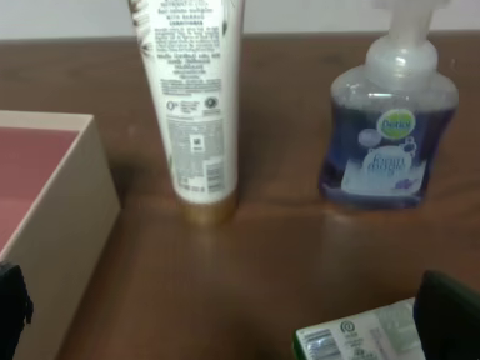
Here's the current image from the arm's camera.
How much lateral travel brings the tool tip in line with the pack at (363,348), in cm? 8 cm to the right
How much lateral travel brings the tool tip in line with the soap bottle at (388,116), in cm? 11 cm to the right
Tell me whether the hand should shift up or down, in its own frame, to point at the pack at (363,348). down
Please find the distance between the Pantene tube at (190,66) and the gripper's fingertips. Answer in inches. about 7 in
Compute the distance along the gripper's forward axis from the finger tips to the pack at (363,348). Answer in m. about 0.08 m
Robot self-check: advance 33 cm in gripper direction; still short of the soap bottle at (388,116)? no
